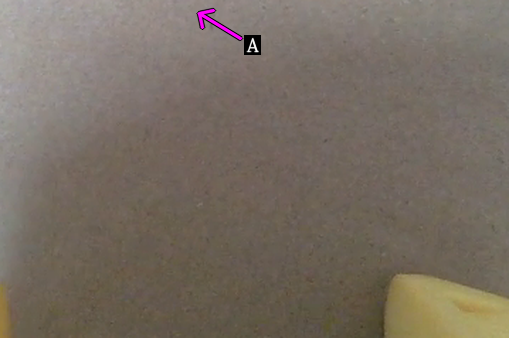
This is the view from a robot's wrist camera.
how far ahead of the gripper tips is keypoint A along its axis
approximately 3 cm
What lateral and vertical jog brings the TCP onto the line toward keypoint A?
right: 0 cm / up: 4 cm
